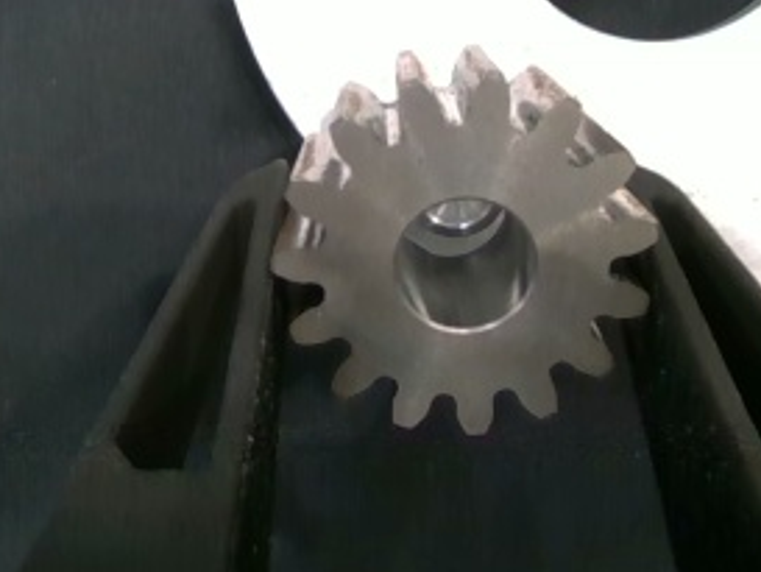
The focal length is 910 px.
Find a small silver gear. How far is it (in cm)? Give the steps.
Location: (469, 311)
Opposite edges: (297, 165), (614, 316)
Apparent size = √((614 - 297)² + (316 - 165)²) = 351 px
Real size ≈ 3.9 cm
Distance = focal length · real size / apparent size = 910 · 3.9 / 351 = 10.1 cm
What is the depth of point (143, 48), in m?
0.152
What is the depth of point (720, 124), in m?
0.138
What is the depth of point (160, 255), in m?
0.160
